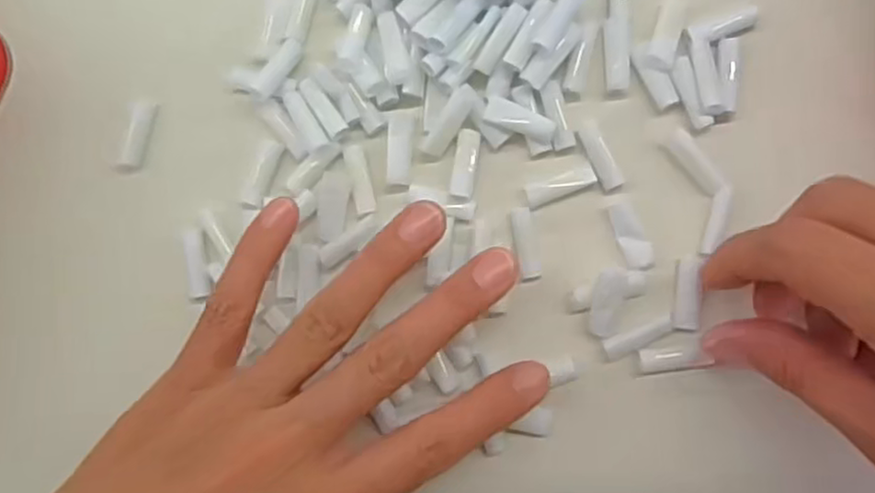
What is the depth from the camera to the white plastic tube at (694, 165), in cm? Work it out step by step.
Edges: (670, 133), (721, 188)
Real size parallel to the image plane ≈ 2.7 cm
Size in pixels = √((721 − 670)² + (188 − 133)²) = 75 px
Focal length ≈ 700 px
Distance from the camera = focal length × real size ÷ size in pixels = 700 × 2.7 ÷ 75 = 25.2 cm
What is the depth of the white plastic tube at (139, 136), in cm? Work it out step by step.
Edges: (147, 101), (126, 171)
Real size parallel to the image plane ≈ 2.8 cm
Size in pixels = √((147 − 126)² + (171 − 101)²) = 73 px
Distance from the camera = focal length × real size ÷ size in pixels = 700 × 2.8 ÷ 73 = 26.8 cm
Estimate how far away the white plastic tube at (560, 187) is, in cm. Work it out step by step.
Edges: (526, 198), (594, 172)
Real size parallel to the image plane ≈ 2.7 cm
Size in pixels = √((594 − 526)² + (198 − 172)²) = 73 px
Distance from the camera = focal length × real size ÷ size in pixels = 700 × 2.7 ÷ 73 = 25.9 cm
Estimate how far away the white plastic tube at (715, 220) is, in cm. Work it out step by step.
Edges: (726, 184), (708, 255)
Real size parallel to the image plane ≈ 2.6 cm
Size in pixels = √((726 − 708)² + (255 − 184)²) = 73 px
Distance from the camera = focal length × real size ÷ size in pixels = 700 × 2.6 ÷ 73 = 24.9 cm
